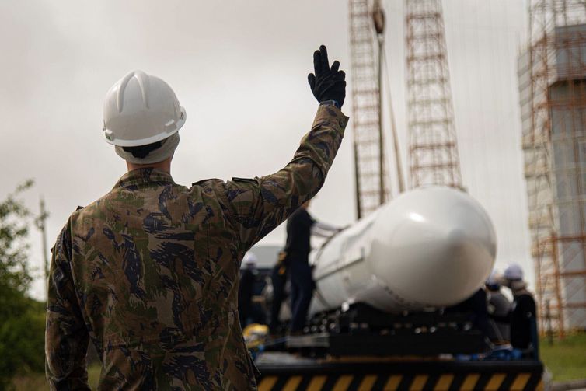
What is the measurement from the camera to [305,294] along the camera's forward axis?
1055cm

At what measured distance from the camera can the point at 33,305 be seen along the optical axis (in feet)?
56.7

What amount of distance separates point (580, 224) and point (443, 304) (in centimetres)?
3825

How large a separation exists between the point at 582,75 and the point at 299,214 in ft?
117

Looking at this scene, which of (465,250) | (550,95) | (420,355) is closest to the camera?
(465,250)

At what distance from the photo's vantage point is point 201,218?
8.73 ft

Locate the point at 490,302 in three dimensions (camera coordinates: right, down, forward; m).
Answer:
(2.46, 1.33, 11.27)

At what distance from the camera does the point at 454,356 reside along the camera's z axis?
9.17 meters

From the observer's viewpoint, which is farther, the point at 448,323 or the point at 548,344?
the point at 548,344

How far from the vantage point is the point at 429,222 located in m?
7.27

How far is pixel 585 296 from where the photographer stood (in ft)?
152

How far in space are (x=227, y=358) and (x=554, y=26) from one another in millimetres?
44391

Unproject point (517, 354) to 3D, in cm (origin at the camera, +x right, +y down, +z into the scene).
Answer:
(218, 154, 882)

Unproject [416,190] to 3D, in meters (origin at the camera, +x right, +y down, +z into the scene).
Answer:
(1.06, -0.04, 7.81)

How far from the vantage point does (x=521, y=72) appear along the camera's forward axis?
51.9 meters

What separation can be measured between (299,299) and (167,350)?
804 centimetres

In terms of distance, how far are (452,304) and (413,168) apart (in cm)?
4689

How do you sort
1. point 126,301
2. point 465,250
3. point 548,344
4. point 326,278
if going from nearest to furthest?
point 126,301 → point 465,250 → point 326,278 → point 548,344

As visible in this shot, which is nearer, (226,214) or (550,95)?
(226,214)

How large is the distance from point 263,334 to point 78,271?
9.04 meters

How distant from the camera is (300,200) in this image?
9.03 feet

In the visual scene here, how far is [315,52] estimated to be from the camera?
3113mm

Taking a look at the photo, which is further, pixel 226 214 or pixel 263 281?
pixel 263 281
